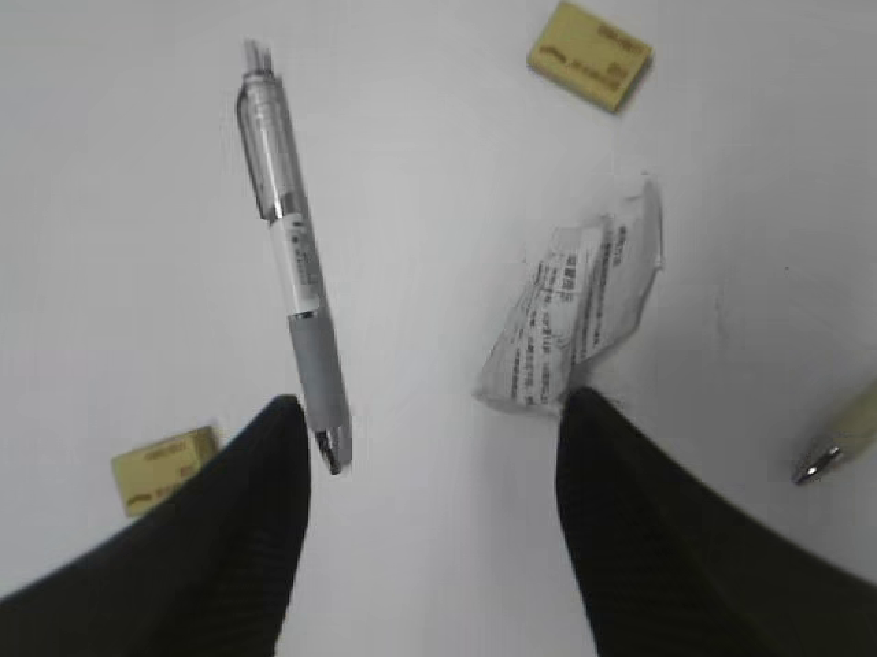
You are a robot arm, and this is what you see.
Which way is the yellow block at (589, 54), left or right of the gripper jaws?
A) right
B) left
A
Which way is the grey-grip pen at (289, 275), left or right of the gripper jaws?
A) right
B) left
B
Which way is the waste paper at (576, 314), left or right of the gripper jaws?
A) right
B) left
A
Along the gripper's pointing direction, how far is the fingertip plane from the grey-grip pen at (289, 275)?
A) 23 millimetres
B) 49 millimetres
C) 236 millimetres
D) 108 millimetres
D
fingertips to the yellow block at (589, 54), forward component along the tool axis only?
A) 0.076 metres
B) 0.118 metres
B
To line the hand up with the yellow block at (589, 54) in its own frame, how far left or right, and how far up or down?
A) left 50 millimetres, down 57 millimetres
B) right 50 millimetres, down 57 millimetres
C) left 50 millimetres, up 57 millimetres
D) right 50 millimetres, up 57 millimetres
D
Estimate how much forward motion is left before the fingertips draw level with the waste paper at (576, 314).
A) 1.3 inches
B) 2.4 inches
B
